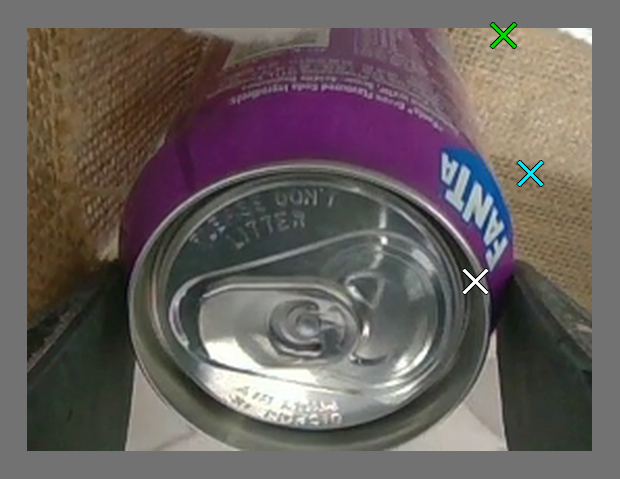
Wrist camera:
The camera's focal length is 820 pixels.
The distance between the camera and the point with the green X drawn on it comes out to 233 mm.
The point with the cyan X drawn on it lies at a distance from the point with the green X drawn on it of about 45 mm.
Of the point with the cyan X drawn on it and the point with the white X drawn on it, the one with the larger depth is the point with the cyan X drawn on it.
